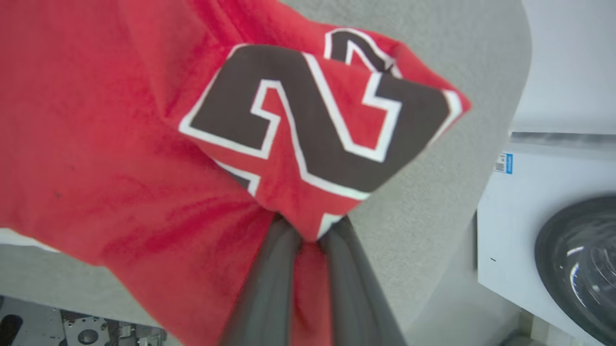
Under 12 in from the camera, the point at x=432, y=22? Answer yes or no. Yes.
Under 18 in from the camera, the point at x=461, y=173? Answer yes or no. Yes.
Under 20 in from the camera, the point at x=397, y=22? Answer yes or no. Yes.
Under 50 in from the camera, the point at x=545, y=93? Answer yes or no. Yes.
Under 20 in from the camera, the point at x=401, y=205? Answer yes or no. Yes.
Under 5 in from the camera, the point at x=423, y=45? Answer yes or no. No.
